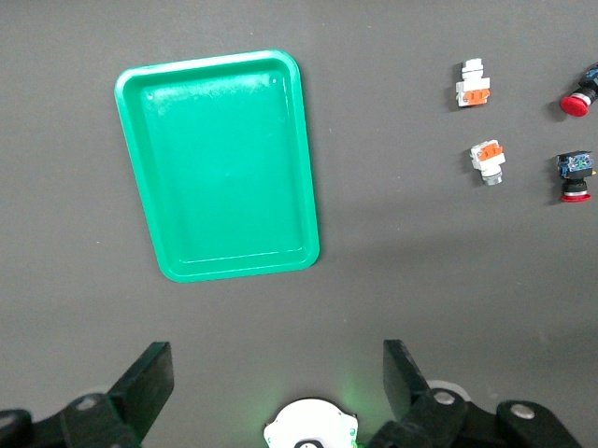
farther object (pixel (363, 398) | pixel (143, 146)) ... pixel (363, 398)
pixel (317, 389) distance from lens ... 701 millimetres
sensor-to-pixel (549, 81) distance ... 533 millimetres
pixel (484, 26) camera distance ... 510 millimetres
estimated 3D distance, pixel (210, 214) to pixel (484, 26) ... 493 millimetres
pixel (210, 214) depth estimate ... 591 millimetres
